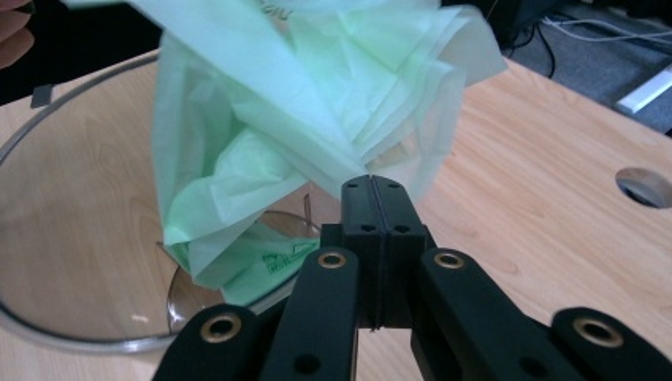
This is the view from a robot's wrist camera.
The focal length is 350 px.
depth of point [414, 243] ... 8 centimetres
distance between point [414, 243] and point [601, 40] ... 206 centimetres
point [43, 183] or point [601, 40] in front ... Point [43, 183]
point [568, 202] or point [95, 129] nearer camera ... Point [568, 202]
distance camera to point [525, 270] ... 28 centimetres
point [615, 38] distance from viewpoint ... 158 centimetres
